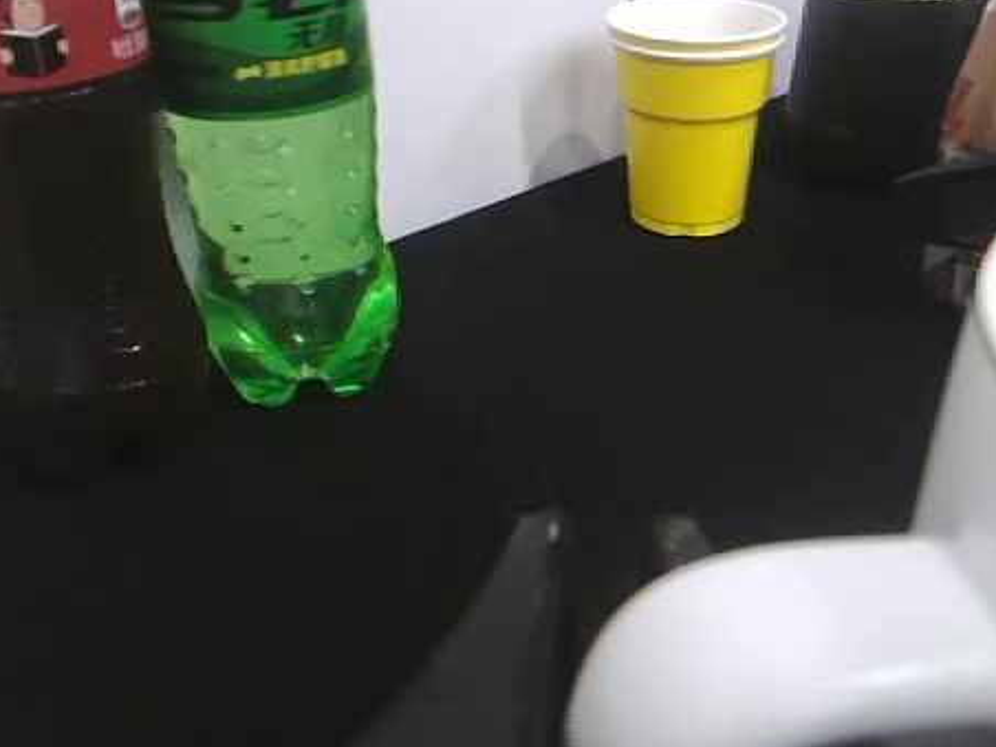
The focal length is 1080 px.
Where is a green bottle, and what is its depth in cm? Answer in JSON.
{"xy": [254, 100], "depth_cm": 28.7}
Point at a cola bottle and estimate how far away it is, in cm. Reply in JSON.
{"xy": [14, 120], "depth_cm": 25.3}
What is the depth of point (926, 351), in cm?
35.9
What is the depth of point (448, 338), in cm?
36.6
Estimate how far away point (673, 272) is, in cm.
41.3
